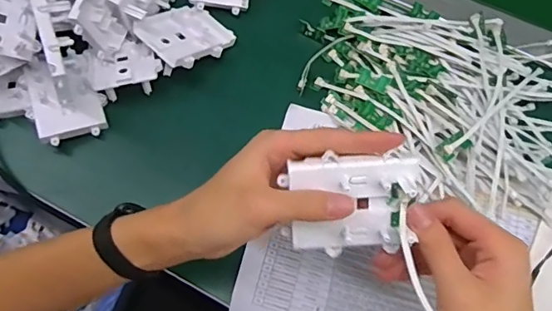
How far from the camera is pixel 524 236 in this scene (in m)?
0.421

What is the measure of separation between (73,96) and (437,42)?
1.153 ft

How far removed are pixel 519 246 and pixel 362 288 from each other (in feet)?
0.486

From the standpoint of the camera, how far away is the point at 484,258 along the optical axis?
0.294m

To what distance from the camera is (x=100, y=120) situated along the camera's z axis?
17.84 inches

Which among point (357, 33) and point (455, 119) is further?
point (357, 33)

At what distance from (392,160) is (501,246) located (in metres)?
0.081

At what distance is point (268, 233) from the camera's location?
408mm

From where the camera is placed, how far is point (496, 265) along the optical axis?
285 mm

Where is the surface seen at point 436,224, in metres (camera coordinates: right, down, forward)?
(0.100, 0.043, 0.301)

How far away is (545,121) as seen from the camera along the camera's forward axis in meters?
0.457

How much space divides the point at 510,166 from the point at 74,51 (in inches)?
16.22

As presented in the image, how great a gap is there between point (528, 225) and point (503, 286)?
0.173m

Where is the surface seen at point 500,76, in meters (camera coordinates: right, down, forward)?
(0.206, -0.073, 0.444)

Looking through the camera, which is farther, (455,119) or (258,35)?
(258,35)

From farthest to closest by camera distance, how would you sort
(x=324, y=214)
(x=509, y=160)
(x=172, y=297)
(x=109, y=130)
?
(x=172, y=297), (x=109, y=130), (x=509, y=160), (x=324, y=214)

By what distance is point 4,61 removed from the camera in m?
0.440

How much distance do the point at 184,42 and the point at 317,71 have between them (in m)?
0.131

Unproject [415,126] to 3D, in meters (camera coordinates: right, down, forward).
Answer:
(0.127, -0.026, 0.439)

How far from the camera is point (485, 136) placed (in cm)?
41.9

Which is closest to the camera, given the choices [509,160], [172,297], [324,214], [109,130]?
[324,214]

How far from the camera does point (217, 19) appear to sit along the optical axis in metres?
0.501

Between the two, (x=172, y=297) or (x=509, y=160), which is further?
(x=172, y=297)
